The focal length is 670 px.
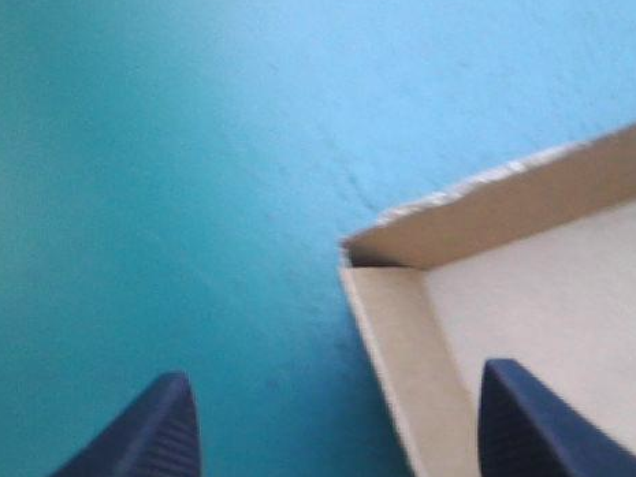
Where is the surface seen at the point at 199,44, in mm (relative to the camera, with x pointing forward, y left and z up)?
(361, 63, 103)

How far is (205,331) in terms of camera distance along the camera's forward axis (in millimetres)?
340

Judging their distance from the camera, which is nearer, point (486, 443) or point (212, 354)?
point (486, 443)

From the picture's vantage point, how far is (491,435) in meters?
0.110

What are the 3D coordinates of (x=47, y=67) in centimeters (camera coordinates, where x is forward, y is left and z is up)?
(37.4, 14.8, 9.3)

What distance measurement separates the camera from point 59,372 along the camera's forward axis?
34.6 cm

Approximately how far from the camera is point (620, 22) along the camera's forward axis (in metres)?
0.338

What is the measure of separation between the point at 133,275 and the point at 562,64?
9.51 inches

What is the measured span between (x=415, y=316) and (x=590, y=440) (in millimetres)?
200

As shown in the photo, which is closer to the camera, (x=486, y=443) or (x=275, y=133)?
(x=486, y=443)

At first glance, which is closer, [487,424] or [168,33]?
[487,424]

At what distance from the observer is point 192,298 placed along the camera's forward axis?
13.50 inches

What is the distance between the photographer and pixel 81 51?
0.373 meters

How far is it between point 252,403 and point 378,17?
20.8 cm

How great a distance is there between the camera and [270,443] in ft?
1.083

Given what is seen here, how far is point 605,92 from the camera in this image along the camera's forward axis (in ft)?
1.094

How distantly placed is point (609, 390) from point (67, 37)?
331mm

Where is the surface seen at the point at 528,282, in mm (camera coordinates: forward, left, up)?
(322, -101, -21)

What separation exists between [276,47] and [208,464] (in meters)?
0.214

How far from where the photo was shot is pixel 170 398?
0.341 ft

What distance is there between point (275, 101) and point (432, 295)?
128 mm
